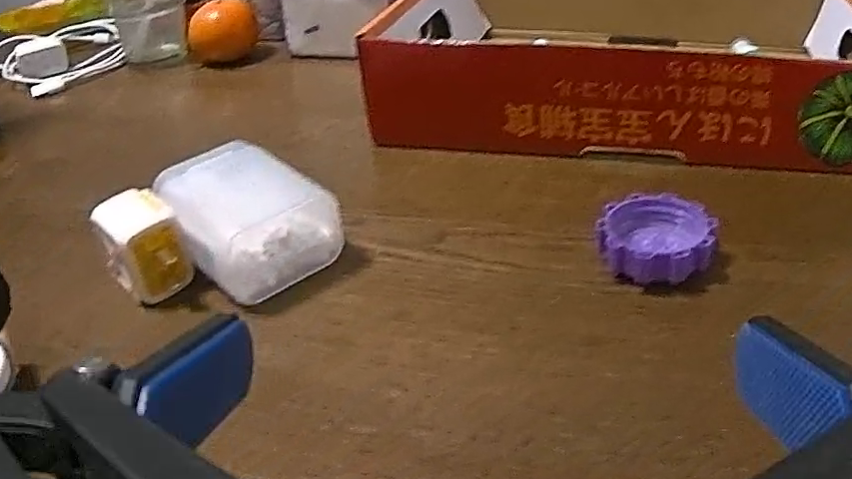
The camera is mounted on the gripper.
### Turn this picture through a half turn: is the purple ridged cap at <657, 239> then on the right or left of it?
Left

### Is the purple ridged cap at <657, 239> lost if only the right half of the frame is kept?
No

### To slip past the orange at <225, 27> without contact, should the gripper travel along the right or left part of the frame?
Right

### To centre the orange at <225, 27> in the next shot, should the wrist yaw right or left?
Left

